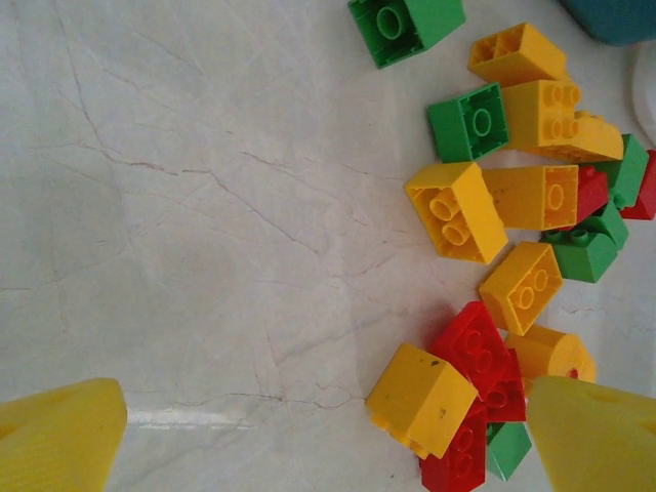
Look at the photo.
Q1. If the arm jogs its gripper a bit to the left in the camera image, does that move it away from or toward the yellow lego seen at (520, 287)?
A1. away from

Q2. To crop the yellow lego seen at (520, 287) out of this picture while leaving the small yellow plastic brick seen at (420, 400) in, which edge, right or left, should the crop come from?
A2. right

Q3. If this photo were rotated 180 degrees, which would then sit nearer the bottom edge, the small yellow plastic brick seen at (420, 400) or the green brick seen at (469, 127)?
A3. the green brick

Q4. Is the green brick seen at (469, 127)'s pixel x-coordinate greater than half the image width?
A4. yes

